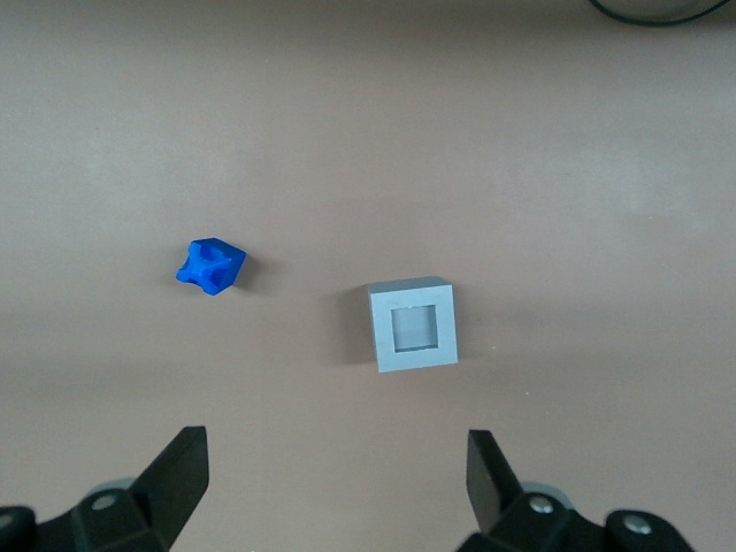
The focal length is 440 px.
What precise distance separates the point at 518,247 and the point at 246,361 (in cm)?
37.3

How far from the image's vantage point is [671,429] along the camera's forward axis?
611 millimetres

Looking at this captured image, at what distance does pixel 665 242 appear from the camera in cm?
58.0

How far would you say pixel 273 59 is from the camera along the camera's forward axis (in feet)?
1.700

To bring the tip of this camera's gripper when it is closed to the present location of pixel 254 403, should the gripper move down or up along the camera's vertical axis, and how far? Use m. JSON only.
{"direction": "down", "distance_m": 0.108}

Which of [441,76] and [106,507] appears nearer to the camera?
[106,507]

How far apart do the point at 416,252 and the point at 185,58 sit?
0.356 metres

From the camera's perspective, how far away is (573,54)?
544 mm

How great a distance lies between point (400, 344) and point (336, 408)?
0.480 feet

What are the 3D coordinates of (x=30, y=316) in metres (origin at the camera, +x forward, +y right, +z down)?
(0.529, -0.413, 0.048)

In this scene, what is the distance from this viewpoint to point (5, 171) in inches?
20.02

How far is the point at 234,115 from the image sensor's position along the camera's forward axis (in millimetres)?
522

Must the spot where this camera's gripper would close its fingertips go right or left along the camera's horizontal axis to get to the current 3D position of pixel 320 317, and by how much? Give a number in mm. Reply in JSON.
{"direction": "left", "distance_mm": 57}

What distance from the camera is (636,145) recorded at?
0.563m

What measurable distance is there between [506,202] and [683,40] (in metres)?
0.303

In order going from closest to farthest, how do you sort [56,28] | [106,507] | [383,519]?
[106,507]
[56,28]
[383,519]

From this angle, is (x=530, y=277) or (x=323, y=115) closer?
(x=323, y=115)

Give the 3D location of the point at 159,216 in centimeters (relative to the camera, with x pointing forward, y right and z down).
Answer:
(52.9, -25.7, -7.2)

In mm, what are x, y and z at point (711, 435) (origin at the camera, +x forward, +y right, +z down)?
(617, 475, 223)

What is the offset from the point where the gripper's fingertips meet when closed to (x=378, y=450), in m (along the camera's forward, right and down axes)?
(0.428, 0.017, 0.176)

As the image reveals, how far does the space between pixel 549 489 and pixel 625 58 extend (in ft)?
1.890

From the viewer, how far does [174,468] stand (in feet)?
0.376

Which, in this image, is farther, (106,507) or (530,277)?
(530,277)

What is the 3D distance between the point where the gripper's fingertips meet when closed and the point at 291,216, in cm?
41.6

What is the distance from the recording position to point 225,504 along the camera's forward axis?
57.5 cm

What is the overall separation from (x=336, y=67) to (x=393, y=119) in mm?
91

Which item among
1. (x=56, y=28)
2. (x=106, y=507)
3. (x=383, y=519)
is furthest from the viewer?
(x=383, y=519)
